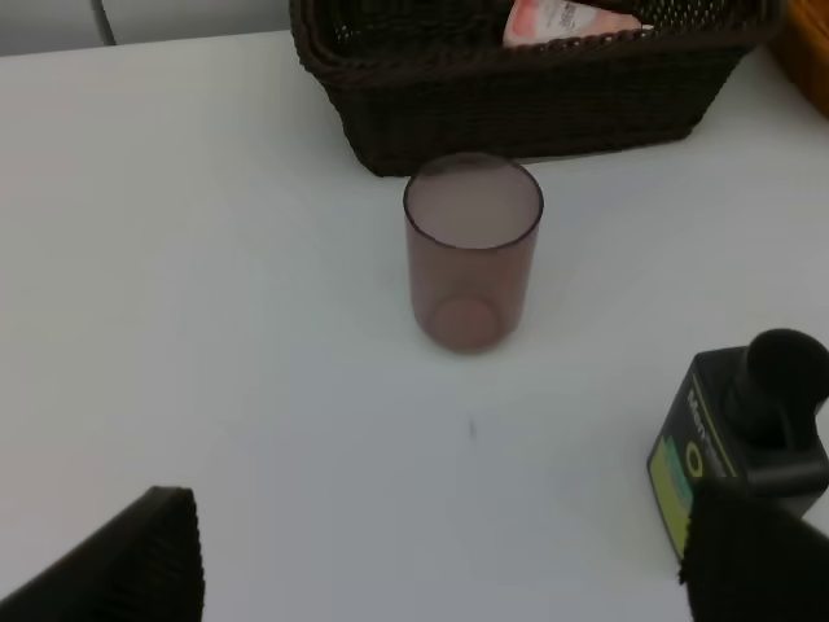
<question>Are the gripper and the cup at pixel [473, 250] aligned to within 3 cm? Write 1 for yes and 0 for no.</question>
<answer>0</answer>
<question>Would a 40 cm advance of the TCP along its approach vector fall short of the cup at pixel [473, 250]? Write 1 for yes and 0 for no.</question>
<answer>0</answer>
